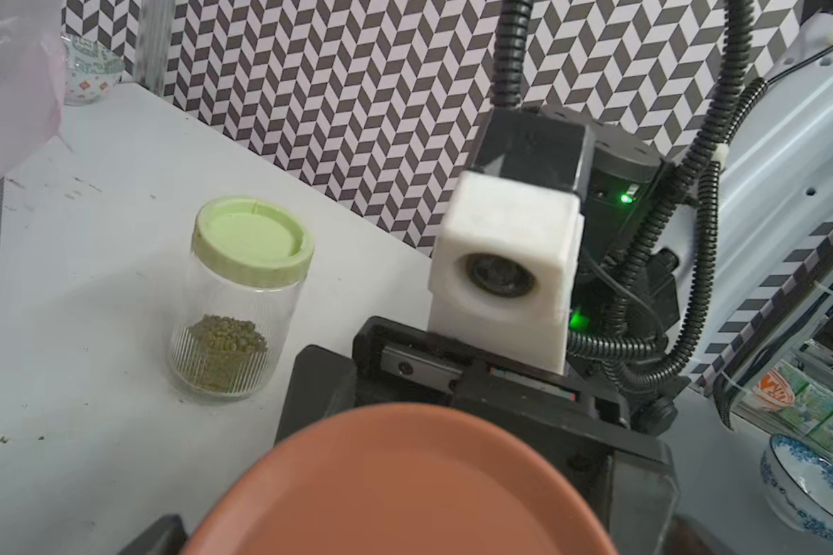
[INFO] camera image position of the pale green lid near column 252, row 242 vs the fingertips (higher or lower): Higher
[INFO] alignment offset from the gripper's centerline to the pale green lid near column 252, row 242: Left by 10.1 cm, down by 5.0 cm
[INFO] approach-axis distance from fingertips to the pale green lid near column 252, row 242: 23.1 cm
